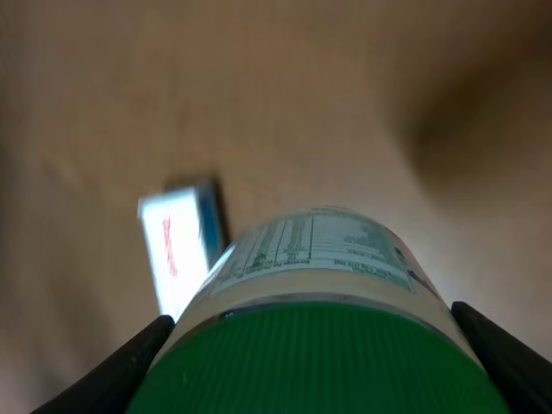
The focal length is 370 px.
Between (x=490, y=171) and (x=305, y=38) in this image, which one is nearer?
(x=490, y=171)

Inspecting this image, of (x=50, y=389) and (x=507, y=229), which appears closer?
(x=507, y=229)

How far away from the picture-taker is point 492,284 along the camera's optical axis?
180 millimetres

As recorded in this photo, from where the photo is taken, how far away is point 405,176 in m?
0.195

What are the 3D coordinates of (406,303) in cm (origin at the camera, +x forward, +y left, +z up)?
(6.8, -2.4, -1.8)

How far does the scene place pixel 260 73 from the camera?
230mm

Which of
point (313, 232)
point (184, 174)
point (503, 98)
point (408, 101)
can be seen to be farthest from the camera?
point (184, 174)

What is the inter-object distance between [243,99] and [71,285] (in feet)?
0.787

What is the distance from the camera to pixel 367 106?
0.658ft

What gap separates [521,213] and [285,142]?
13.3 cm

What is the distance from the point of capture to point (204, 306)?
0.075 m

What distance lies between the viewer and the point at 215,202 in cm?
25.8

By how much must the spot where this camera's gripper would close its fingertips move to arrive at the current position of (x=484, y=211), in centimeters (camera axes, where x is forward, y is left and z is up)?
(8.3, -9.7, 3.2)

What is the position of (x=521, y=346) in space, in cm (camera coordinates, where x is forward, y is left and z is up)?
(6.9, -4.8, -2.7)

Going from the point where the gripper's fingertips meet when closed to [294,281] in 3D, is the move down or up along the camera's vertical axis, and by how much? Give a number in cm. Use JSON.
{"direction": "up", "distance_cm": 2.1}

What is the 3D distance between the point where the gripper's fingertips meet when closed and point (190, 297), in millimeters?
164

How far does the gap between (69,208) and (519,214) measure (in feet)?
1.112

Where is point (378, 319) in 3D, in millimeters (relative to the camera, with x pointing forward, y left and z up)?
(62, -17, -19)

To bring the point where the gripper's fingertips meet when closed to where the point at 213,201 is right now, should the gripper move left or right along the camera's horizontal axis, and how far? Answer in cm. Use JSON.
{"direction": "left", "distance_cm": 4.9}

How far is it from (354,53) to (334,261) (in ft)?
0.522

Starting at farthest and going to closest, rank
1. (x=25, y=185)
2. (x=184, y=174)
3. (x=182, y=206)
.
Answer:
(x=25, y=185)
(x=184, y=174)
(x=182, y=206)

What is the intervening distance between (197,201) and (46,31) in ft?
0.714

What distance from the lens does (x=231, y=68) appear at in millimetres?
240

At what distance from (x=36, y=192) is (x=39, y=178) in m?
0.015

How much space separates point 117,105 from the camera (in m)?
0.293

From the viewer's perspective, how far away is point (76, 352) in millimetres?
358

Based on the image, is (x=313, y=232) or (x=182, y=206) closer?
(x=313, y=232)
